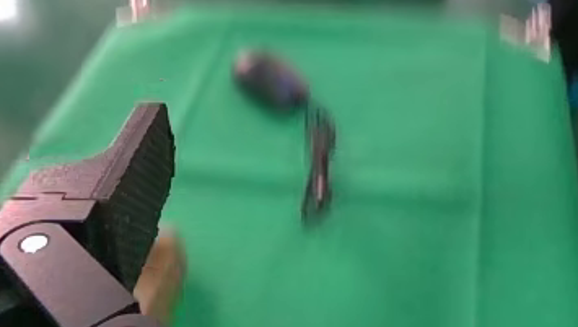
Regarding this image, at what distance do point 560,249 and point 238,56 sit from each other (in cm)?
44.9

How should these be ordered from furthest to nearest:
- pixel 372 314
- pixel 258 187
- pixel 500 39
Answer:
pixel 500 39 → pixel 258 187 → pixel 372 314

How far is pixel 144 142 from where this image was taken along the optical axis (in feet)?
0.46

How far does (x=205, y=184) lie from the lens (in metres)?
0.74

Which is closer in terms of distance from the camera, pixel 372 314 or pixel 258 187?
pixel 372 314

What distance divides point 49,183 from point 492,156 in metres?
0.67

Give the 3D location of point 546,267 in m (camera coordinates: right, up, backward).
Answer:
(0.236, -0.095, -0.641)

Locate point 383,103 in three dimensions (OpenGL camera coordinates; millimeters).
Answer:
(110, 70, -809)

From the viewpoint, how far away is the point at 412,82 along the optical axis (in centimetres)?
83.3

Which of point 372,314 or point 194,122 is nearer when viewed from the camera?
point 372,314

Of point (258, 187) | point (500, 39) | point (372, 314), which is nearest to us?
point (372, 314)

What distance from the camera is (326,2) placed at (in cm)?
226.8

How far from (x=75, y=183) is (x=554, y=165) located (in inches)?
26.56

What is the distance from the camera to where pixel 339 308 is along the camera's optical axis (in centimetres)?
63.3

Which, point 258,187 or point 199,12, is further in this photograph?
point 199,12

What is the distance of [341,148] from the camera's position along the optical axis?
76.4cm

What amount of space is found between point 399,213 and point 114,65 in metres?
0.41

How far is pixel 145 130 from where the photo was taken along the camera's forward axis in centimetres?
14.3

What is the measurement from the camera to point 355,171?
0.74 meters

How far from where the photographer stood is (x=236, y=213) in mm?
714

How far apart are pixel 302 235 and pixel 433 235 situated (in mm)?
126

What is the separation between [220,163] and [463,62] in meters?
0.32

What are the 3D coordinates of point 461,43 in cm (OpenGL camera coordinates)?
(22.0, 15.3, -87.6)
